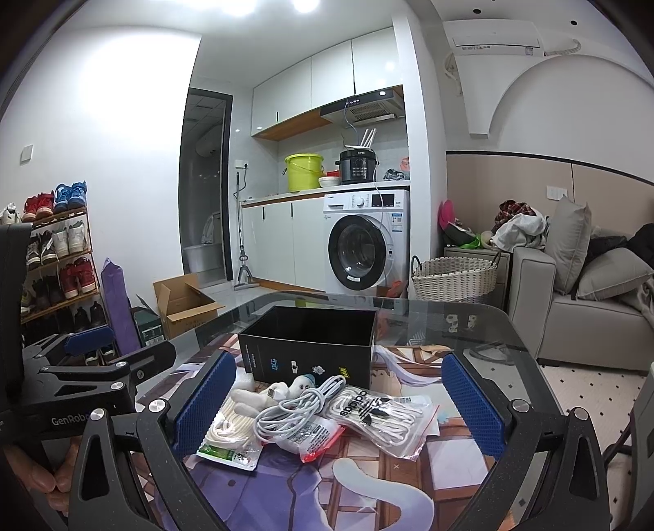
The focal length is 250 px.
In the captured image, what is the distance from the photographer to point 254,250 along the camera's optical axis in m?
2.455

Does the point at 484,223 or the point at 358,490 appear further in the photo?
the point at 484,223

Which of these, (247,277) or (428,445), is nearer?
(428,445)

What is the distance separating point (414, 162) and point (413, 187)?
0.156m

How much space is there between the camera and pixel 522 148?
1.273 m

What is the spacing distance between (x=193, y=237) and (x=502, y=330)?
2555mm

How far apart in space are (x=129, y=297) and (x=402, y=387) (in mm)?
1619

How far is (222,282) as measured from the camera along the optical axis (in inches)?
97.48

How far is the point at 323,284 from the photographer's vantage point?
198.2cm

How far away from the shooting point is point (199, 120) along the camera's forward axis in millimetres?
1862

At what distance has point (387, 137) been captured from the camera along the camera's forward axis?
190.4cm

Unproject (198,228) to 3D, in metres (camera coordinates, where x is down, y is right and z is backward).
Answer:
(-0.545, -1.408, -2.198)

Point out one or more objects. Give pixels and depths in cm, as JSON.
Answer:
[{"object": "green packet", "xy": [222, 427], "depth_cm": 20.7}, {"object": "open black box", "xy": [312, 347], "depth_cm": 29.1}, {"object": "small white plush toy", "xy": [300, 386], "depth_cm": 27.2}]

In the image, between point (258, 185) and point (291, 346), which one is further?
point (258, 185)

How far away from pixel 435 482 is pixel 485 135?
207.7 centimetres

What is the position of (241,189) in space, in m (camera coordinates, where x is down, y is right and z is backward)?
(-0.995, -1.041, -2.399)

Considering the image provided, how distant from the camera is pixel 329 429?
0.215m

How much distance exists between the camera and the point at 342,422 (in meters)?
0.225
